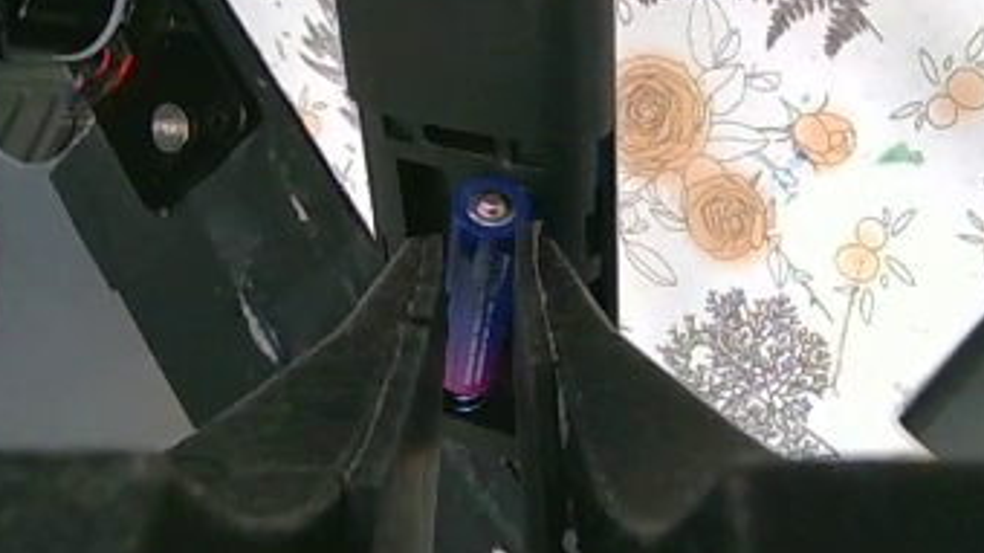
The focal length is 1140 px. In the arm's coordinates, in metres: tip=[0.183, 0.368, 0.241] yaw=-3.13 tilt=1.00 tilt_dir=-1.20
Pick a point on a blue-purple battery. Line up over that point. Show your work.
Blue-purple battery: at (493, 204)
Where the gripper would land: (480, 260)
Error right in the picture ≈ 0.000 m
Error up in the picture ≈ 0.007 m
Picture right, in the arm's axes = (cos(yaw), sin(yaw)) = (cos(-3.13), sin(-3.13)) = (-1.000, -0.012)
Picture up, in the arm's axes = (-sin(yaw), cos(yaw)) = (0.012, -1.000)
Move = error right · picture right + error up · picture up = 0.000 · (-1.000, -0.012) + 0.007 · (0.012, -1.000) = (0.000, -0.007) m
New position = tip + move = (0.183, 0.368) + (0.000, -0.007) = (0.183, 0.361) m
Distance to move = √(0.000² + (-0.007)²) = 0.007 m
Lined up before moving (within 0.02 m)? 0.007 < 0.02, so yes
